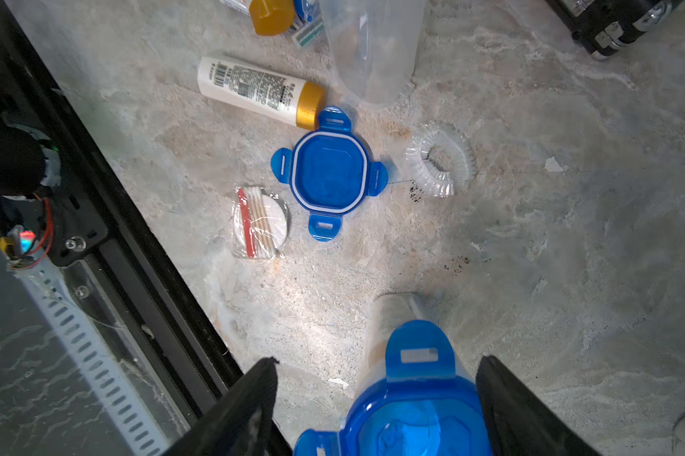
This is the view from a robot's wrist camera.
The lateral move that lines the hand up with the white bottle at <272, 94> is ten centimetres to the left.
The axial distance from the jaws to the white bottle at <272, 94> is twenty-two centimetres.
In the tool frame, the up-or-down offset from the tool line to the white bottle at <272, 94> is eight centimetres up.
